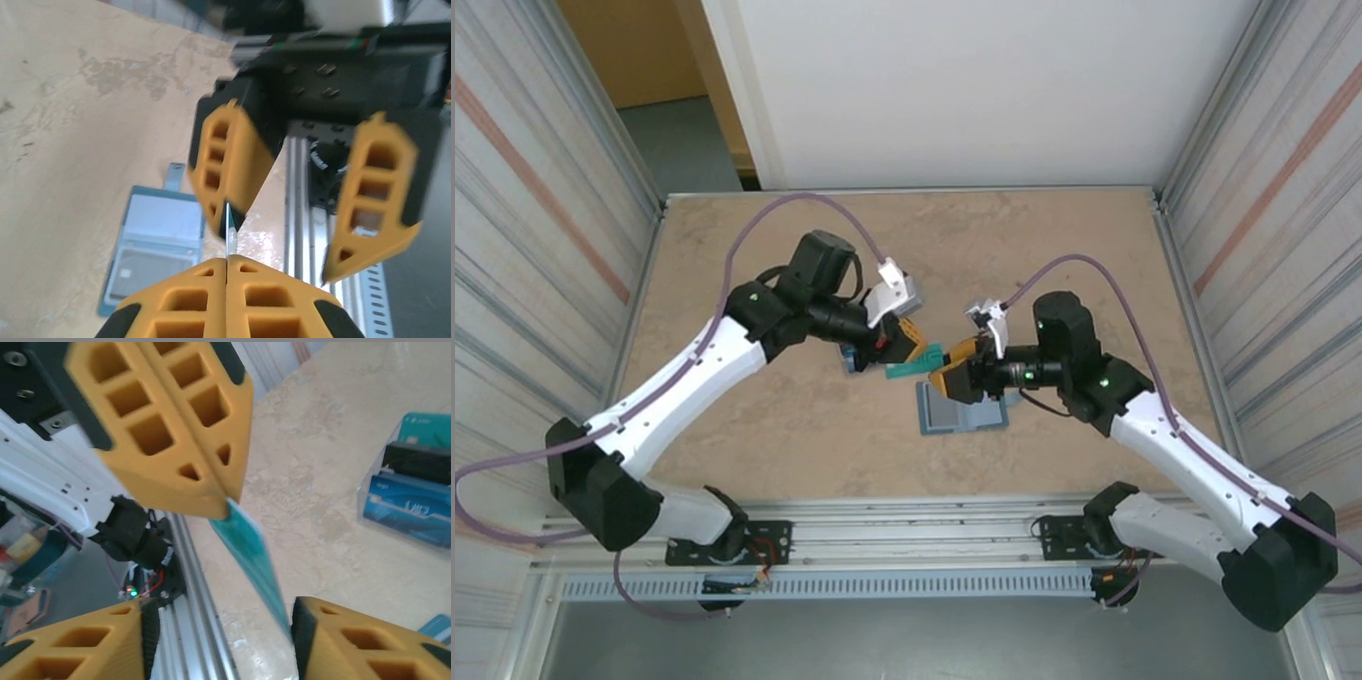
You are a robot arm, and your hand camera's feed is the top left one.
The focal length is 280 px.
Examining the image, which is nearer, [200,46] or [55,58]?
[55,58]

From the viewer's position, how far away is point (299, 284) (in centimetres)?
7.1

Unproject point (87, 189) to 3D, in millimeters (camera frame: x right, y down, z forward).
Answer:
(-182, 27, 361)

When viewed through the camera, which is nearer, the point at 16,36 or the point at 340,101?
the point at 340,101

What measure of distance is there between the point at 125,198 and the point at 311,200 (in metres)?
0.280

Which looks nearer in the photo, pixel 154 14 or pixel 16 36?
pixel 16 36

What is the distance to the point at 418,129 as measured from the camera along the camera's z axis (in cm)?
9.3

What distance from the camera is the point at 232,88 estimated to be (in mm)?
133

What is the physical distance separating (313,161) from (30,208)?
0.419 metres

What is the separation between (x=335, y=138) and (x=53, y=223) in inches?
13.01

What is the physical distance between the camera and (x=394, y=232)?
0.313ft

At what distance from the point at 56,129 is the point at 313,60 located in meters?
0.393

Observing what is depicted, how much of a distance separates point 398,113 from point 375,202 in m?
0.032

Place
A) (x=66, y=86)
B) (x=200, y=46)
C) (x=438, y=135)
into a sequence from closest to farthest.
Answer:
(x=438, y=135) < (x=66, y=86) < (x=200, y=46)

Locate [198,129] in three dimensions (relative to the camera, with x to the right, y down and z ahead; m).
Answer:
(-0.013, -0.020, 0.138)

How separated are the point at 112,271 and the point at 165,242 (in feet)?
0.221

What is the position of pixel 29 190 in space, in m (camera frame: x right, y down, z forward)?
(-0.245, 0.027, 0.342)

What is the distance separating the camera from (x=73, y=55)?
471 millimetres

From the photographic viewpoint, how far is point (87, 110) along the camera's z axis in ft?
1.385

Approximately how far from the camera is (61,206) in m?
0.342

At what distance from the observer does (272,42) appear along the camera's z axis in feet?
0.434

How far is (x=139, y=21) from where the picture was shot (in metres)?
0.562

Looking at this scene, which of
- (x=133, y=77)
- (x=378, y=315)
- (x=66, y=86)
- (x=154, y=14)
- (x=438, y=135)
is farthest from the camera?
(x=154, y=14)
